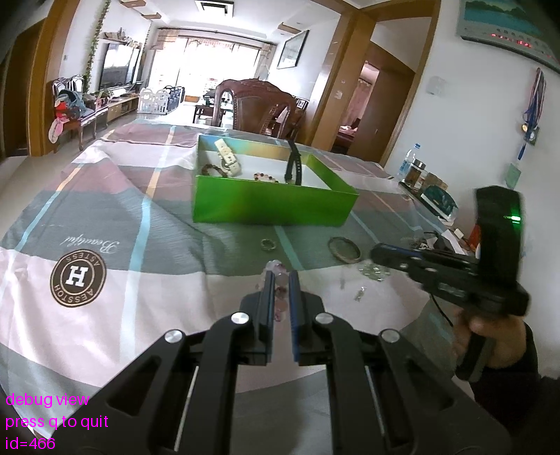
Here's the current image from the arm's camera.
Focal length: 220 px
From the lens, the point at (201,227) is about 28.3 centimeters away.
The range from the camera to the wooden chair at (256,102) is 101.2 centimeters.
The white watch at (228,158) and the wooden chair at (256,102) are 80.6 centimeters apart.
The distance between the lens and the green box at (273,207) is 31.8 centimeters.
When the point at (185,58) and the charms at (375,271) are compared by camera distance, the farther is the point at (185,58).
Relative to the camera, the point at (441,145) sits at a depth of 87.6 centimeters.
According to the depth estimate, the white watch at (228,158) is 39.2 centimeters from the camera.
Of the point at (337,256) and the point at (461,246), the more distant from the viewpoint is the point at (461,246).
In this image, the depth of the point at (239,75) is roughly 470.2 centimeters.
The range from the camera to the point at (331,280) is 28.0 centimeters.
